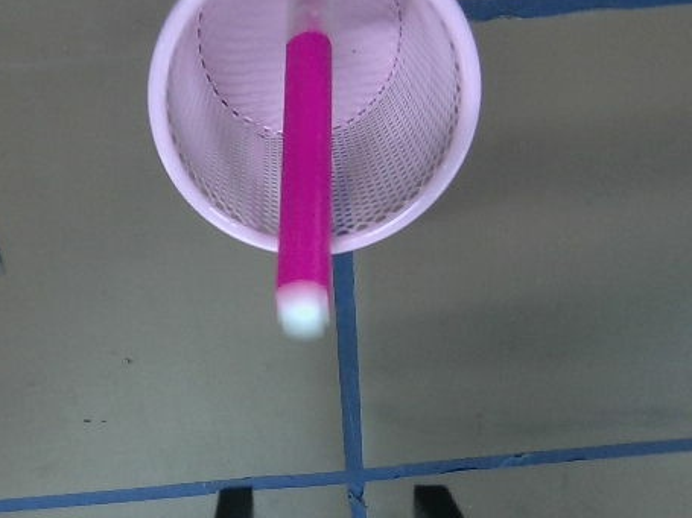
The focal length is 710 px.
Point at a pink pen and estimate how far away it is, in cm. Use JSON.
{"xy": [303, 278], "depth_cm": 18.1}
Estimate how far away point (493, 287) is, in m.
0.338
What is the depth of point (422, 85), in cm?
23.5
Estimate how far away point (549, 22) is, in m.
0.277
